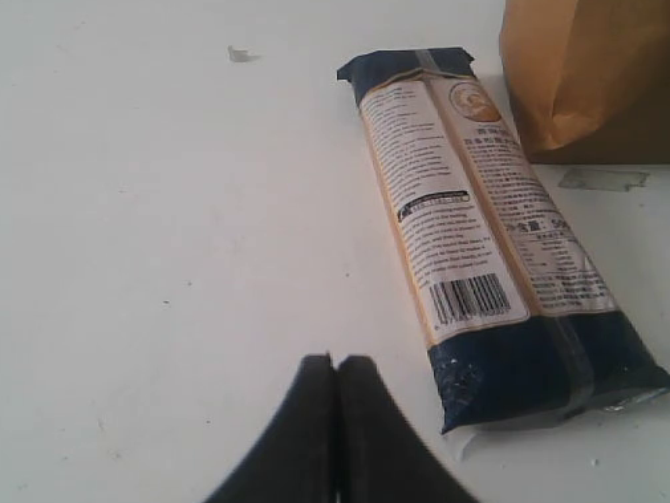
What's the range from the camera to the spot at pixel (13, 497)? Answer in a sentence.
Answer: The range from the camera to the spot at pixel (13, 497) is 24.9 centimeters.
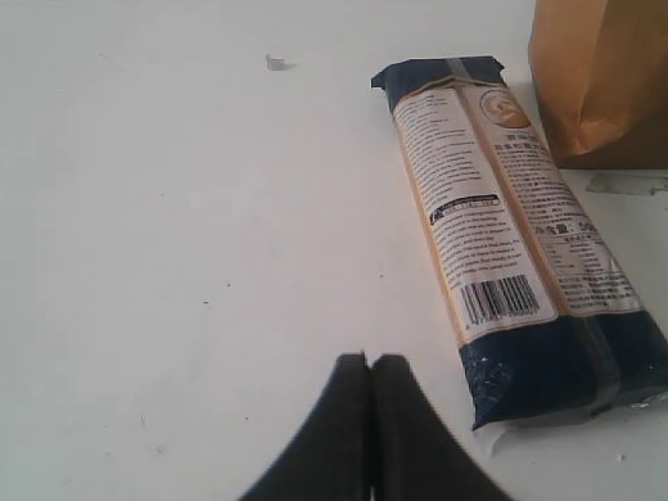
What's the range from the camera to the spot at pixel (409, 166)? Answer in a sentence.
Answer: The range from the camera to the spot at pixel (409, 166) is 37.9 centimeters.
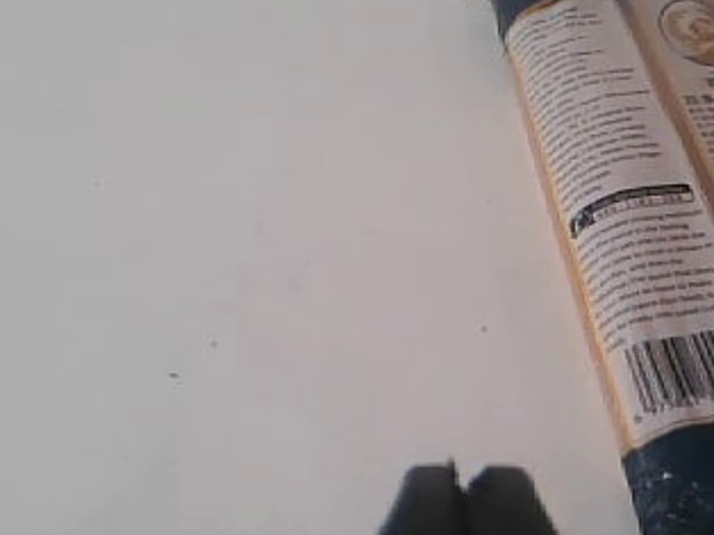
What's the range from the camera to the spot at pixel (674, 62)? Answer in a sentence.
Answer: The range from the camera to the spot at pixel (674, 62) is 37.5 centimeters.
